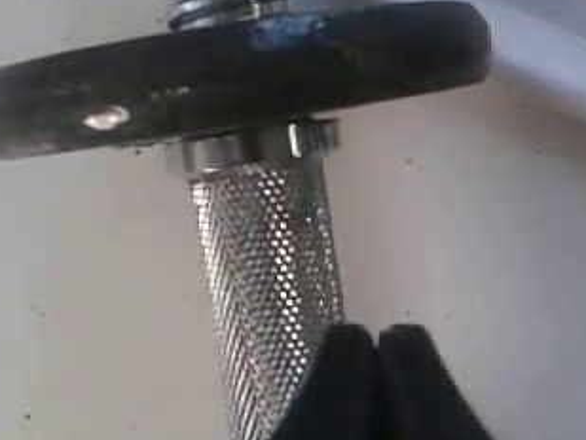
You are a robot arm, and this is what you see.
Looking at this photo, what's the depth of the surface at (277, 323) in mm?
153 millimeters

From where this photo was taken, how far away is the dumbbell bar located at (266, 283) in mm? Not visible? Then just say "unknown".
152 millimeters

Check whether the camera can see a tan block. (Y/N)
N

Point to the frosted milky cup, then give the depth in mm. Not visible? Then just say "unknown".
unknown

